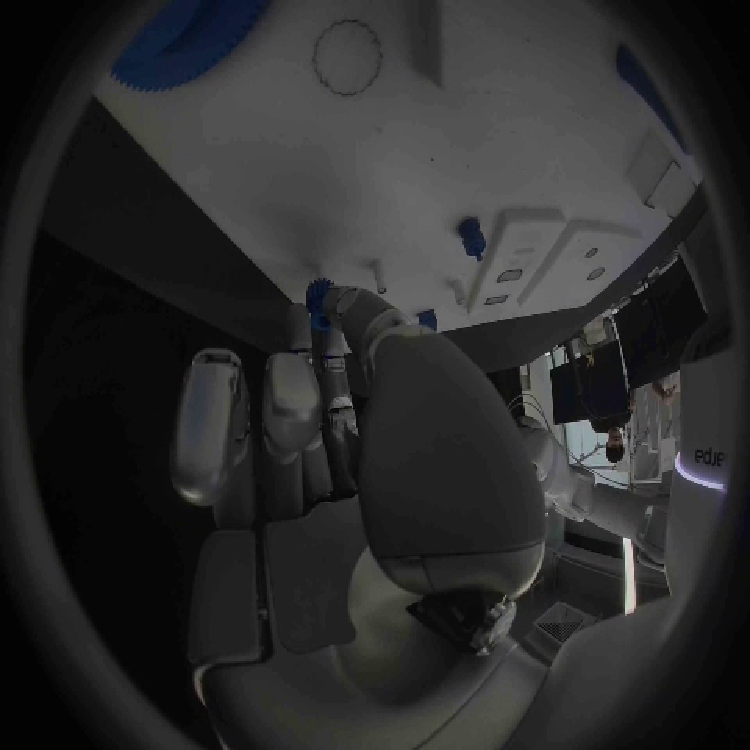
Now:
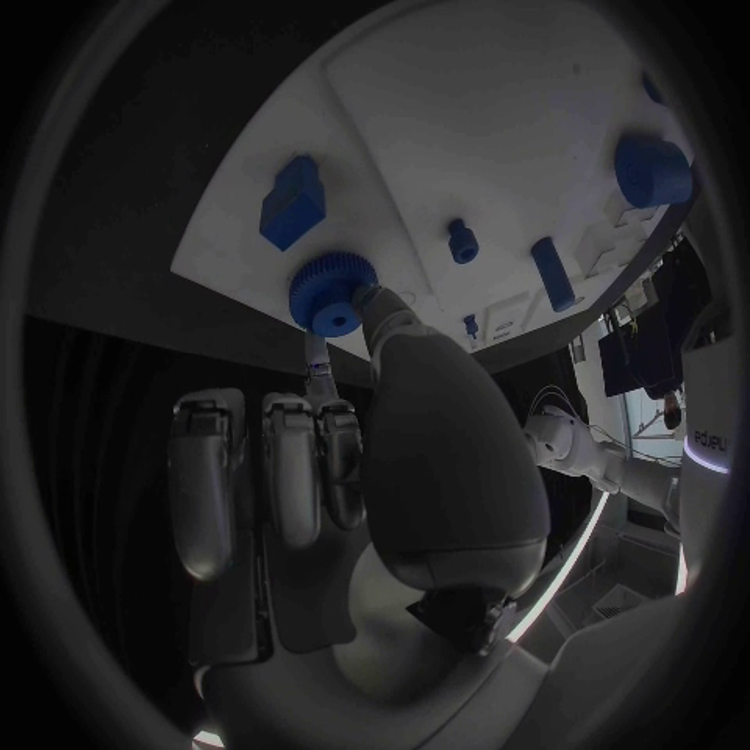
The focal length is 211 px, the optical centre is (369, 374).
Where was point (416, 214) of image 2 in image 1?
moved
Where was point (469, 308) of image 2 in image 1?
[478, 189]
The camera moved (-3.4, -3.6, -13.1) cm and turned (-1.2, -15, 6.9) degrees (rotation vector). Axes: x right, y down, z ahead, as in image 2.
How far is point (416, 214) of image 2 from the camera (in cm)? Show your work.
Same point in image 1: it moved, so can't triangulate
Estimated depth ~ 8.2 cm
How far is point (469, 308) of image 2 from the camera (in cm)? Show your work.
Same point in image 1: (478, 189)
Lens distortion: too large to triangulate
Estimated depth ~ 20.1 cm
